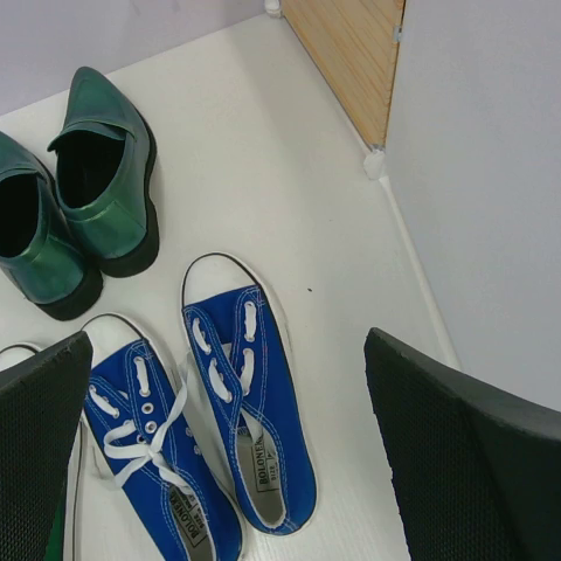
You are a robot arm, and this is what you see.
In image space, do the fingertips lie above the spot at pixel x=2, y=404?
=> Yes.
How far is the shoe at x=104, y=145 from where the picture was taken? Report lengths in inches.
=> Close to 19.3 inches.
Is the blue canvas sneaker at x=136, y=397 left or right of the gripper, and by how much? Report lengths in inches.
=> Approximately 3.0 inches to the left.
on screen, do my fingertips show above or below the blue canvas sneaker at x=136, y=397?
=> In the image, the fingertips are above the blue canvas sneaker at x=136, y=397.
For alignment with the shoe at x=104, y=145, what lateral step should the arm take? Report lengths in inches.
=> Looks like 5.2 inches to the left.
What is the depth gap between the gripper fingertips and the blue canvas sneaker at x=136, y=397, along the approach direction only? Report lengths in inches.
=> About 3.4 inches, forward only.
